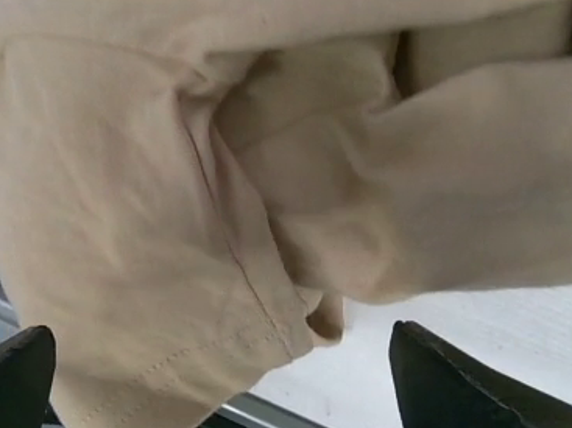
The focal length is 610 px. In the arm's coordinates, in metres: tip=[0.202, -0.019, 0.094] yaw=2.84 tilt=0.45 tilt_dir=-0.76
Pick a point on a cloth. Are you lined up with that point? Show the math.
Cloth: pixel (200, 162)
Spot straight below the gripper: (252, 284)
Error right in the picture ≈ -0.016 m
Error up in the picture ≈ 0.031 m
Picture right, in the arm's axes = (cos(yaw), sin(yaw)) = (cos(2.84), sin(2.84)) = (-0.955, 0.297)
Picture up, in the arm's axes = (-sin(yaw), cos(yaw)) = (-0.297, -0.955)
Move = error right · picture right + error up · picture up = -0.016 · (-0.955, 0.297) + 0.031 · (-0.297, -0.955) = (0.006, -0.034) m
Target = tip + move = (0.202, -0.019) + (0.006, -0.034) = (0.208, -0.053) m
Length of the move = √(0.006² + (-0.034)²) = 0.035 m
Lined up (within 0.02 m)? 0.035 ≥ 0.02, so no
